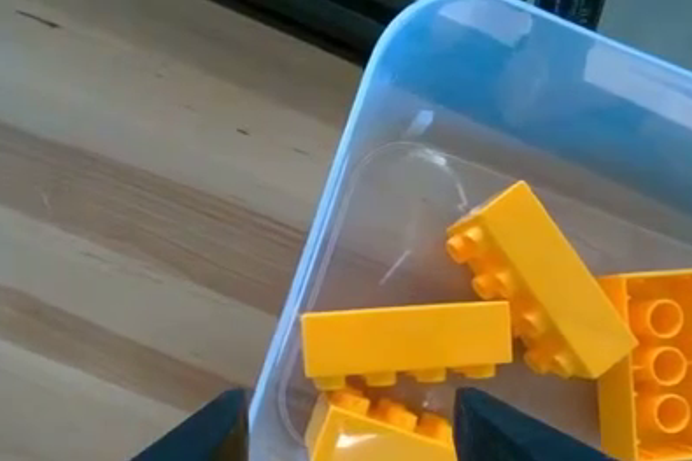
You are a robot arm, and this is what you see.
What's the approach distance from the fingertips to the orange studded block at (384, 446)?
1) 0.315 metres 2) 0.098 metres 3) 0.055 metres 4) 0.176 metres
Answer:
3
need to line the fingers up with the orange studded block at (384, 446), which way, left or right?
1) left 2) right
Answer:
2
